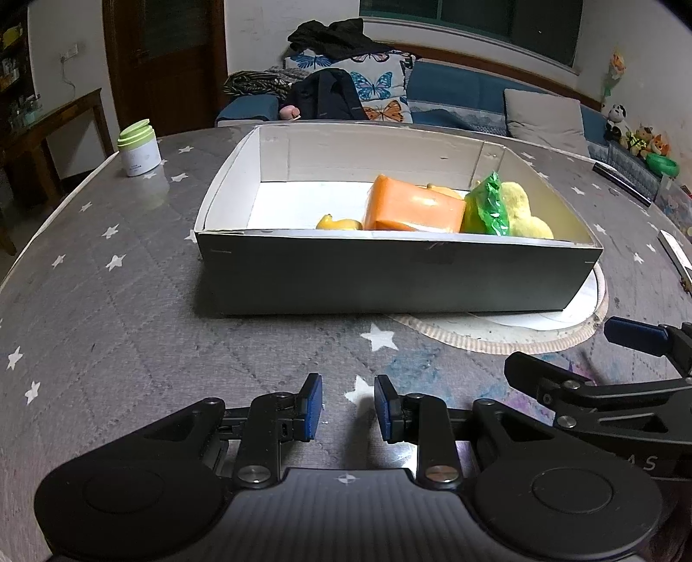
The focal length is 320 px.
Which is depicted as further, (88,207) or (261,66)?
(261,66)

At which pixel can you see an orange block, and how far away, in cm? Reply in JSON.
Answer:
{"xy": [411, 205], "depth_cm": 19.1}

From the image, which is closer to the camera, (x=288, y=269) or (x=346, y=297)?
(x=288, y=269)

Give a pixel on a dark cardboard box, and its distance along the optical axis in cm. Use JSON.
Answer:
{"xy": [389, 277], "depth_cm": 18.8}

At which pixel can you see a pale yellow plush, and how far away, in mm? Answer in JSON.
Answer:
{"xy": [526, 212], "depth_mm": 228}

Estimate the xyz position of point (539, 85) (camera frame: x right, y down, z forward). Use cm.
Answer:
(147.0, -168.9, 171.2)

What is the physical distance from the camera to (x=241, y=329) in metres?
0.208

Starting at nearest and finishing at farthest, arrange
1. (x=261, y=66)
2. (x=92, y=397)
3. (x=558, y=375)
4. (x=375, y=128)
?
(x=558, y=375)
(x=92, y=397)
(x=375, y=128)
(x=261, y=66)

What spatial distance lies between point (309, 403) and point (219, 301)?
0.119m

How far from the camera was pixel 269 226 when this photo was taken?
0.899 ft

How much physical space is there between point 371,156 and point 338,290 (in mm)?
194

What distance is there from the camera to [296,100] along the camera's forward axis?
1.054 metres

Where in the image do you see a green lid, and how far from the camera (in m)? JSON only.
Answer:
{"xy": [136, 132], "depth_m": 0.343}

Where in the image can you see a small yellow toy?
(340, 224)

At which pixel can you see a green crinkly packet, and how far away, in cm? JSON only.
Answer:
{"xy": [491, 205], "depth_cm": 20.5}

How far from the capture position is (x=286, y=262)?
17.5 centimetres

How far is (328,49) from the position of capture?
1.231 meters

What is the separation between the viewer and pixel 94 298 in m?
0.221

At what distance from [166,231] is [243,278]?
0.169 m

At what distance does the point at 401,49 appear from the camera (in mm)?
1603

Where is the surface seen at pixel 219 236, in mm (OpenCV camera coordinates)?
(-69, -36, 159)

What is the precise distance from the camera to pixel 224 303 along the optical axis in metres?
0.201

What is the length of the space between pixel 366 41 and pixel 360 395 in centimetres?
178.3
